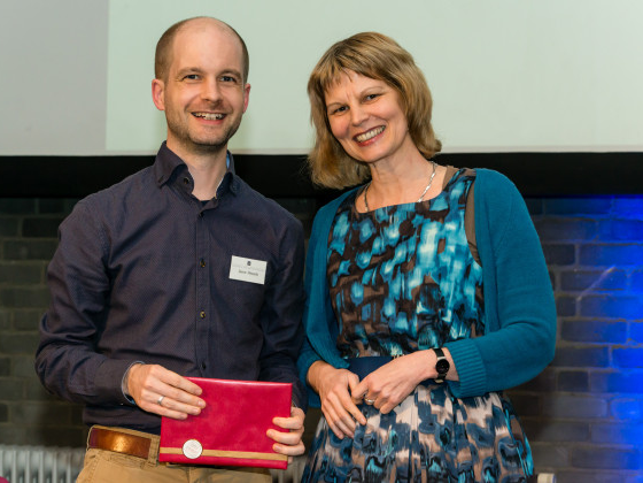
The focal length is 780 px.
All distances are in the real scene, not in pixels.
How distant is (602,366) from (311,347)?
2.19 metres

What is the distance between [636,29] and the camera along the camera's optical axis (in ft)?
10.1

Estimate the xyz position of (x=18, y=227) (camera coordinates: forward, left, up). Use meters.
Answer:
(4.32, 1.67, 0.08)

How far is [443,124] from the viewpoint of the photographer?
3.22 m

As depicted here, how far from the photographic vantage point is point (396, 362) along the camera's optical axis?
5.52ft

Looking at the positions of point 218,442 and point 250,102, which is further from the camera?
point 250,102

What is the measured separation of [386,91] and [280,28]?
1.58m

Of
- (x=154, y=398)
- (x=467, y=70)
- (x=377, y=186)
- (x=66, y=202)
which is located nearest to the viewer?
(x=154, y=398)

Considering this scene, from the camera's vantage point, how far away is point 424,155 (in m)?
1.98

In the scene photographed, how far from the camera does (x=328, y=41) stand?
3.29 metres

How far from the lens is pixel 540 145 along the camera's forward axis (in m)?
3.17

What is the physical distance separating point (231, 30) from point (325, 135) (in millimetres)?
367

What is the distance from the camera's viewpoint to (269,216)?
6.64 ft

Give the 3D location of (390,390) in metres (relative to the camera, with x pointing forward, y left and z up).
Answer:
(1.66, -0.15, -0.32)

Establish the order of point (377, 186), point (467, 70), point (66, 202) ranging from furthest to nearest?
point (66, 202) > point (467, 70) > point (377, 186)

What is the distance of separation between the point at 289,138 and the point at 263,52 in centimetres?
38

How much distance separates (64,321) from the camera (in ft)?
5.74

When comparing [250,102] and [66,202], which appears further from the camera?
[66,202]

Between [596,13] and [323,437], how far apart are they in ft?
7.05

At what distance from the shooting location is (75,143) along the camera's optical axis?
11.5ft

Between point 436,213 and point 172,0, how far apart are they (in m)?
2.07

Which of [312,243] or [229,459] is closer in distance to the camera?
[229,459]

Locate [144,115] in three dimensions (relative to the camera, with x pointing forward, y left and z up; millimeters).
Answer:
(3437, 778, 551)
